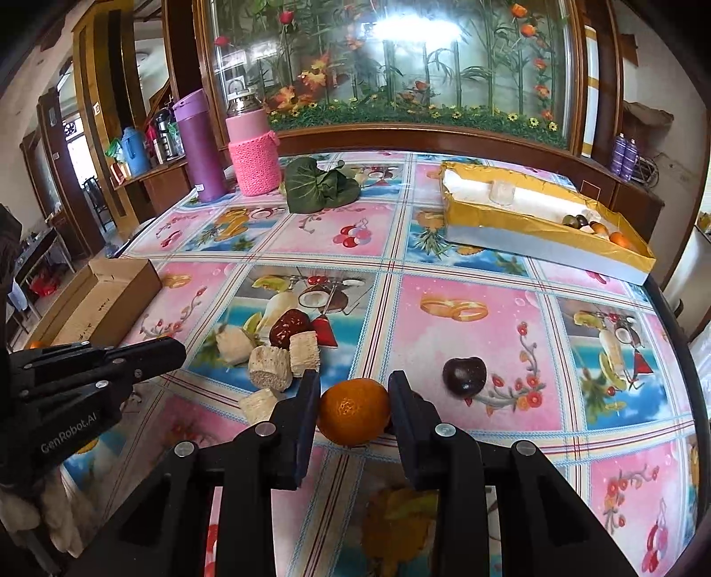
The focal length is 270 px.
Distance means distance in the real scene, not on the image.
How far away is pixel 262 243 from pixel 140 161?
175.6cm

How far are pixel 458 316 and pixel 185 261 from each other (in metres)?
0.31

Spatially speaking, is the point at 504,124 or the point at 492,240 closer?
the point at 492,240

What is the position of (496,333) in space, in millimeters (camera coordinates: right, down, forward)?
(107, 20, 180)

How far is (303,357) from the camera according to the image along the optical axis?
0.512 feet

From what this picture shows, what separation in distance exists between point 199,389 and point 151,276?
163 millimetres

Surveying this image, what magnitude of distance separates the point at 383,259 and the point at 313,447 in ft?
0.57

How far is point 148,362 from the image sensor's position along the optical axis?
0.11 m

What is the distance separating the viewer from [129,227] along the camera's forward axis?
1623mm

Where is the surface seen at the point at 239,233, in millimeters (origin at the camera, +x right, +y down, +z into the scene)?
(-145, -94, 323)

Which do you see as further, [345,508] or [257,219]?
[257,219]

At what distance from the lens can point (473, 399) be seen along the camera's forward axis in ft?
0.49

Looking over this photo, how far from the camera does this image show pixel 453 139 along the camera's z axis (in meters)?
0.95

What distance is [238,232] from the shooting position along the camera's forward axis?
0.33m

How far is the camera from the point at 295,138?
1.11m

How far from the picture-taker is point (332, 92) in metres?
1.00

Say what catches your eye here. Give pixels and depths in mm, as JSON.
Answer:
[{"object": "gold-rimmed tray", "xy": [547, 249], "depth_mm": 222}, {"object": "red date", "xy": [289, 329], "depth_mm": 179}, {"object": "dark plum", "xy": [465, 375], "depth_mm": 142}]

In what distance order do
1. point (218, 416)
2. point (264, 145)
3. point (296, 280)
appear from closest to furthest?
point (218, 416), point (296, 280), point (264, 145)
